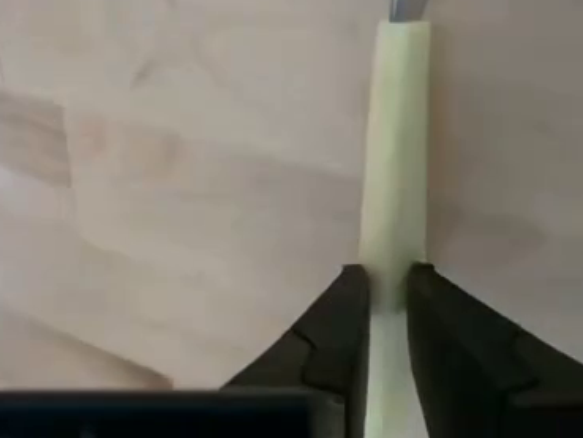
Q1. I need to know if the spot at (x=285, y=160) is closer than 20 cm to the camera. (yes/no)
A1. yes

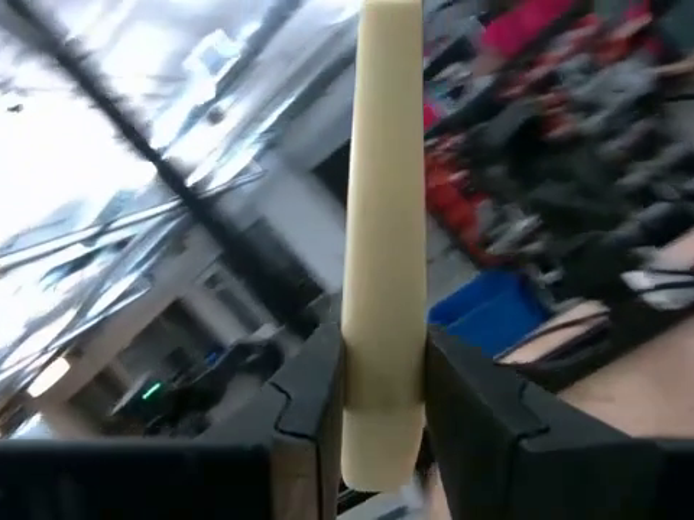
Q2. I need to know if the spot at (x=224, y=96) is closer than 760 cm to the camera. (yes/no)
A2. yes

